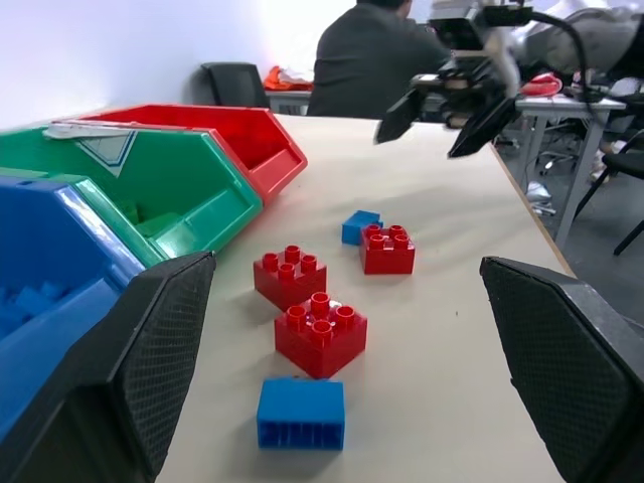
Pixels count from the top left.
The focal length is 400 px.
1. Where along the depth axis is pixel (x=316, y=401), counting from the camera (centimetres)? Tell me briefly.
It's roughly 15.0 centimeters from the lens.
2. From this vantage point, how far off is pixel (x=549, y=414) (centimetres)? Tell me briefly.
The depth is 7.3 centimeters.
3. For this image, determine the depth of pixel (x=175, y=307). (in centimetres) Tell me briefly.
Pixel (x=175, y=307) sits about 7.5 centimeters away.
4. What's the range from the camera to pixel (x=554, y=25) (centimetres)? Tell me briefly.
I'd say 33.4 centimeters.
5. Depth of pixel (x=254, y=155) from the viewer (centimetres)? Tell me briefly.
41.4 centimeters, roughly.
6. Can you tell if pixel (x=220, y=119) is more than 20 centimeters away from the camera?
Yep
